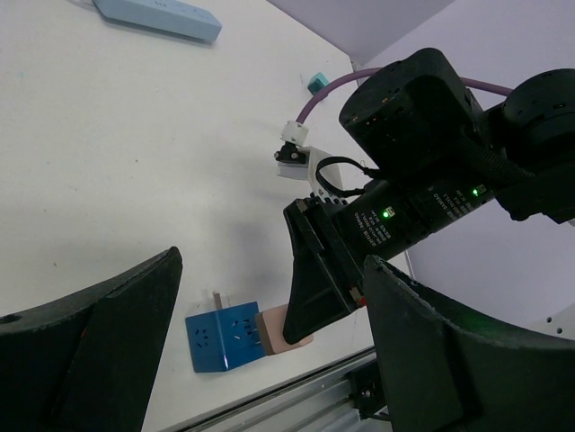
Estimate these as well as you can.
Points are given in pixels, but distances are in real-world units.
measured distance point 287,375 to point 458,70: 767 millimeters
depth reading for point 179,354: 367 millimeters
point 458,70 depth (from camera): 814 millimeters
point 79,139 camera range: 362 millimeters
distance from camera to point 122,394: 98 millimeters
